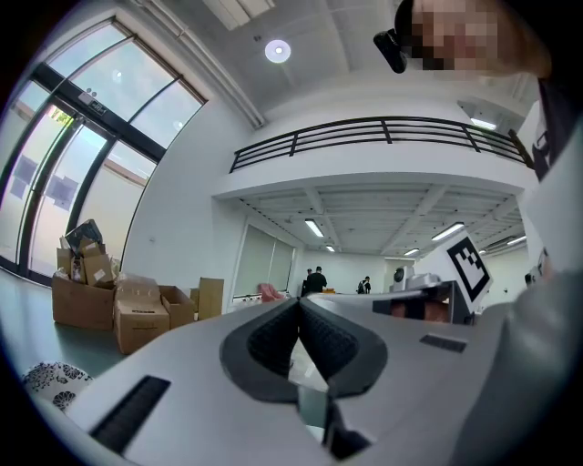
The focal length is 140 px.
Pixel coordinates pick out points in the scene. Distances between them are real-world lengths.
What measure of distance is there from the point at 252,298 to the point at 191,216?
8.647ft

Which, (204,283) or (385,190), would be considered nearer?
(385,190)

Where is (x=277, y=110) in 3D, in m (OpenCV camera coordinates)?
(-0.410, -3.164, 2.863)

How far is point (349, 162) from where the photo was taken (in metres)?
1.493

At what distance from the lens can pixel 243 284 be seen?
356.4cm

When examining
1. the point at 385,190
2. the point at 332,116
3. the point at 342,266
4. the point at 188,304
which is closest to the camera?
the point at 188,304

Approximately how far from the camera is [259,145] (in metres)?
2.647

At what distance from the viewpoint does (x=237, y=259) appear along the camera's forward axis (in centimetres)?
321.0

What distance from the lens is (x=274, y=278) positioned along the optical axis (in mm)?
4983

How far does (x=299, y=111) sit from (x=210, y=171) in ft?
8.559

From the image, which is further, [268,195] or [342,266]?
[342,266]

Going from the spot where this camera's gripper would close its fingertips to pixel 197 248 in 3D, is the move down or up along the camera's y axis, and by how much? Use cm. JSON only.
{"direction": "down", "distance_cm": 26.7}

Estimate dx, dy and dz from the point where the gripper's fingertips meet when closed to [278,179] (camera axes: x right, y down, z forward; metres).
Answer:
(-0.217, -0.793, 1.743)

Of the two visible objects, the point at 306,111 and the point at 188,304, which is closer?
the point at 188,304

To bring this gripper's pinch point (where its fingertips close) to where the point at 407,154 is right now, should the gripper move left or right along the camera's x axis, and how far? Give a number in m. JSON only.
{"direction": "right", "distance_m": 1.345}

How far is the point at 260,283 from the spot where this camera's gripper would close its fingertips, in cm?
453.9

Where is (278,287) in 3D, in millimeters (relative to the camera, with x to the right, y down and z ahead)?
(-589, 2181, 5204)

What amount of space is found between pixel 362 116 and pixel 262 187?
2.361m

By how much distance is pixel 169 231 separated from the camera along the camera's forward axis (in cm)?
184.7

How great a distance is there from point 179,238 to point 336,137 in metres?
3.160

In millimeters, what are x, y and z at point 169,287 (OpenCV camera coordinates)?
(-1886, 843, 1601)

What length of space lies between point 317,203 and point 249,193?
1206 mm

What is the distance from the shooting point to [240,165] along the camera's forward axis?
2803mm

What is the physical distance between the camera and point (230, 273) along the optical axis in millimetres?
3027

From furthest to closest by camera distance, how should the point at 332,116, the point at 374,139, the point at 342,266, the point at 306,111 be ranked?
1. the point at 342,266
2. the point at 306,111
3. the point at 332,116
4. the point at 374,139

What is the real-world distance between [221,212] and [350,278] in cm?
589.5

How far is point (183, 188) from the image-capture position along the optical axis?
2.021 m
